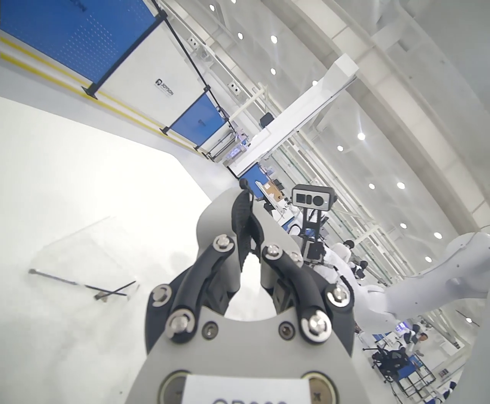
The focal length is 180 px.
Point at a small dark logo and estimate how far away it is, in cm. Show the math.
Position in the image: (159, 83)
Endpoints: (156, 80), (171, 95)
Apparent size = √((171 − 156)² + (95 − 80)²) = 21 px
Physical size ≈ 28.2 cm
Distance = focal length × physical size ÷ apparent size = 180 × 28.2 ÷ 21 = 241.7 cm
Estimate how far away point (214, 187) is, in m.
3.597
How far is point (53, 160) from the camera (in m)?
0.259
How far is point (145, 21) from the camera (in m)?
1.612
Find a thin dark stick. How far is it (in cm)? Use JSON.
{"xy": [97, 298], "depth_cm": 19.5}
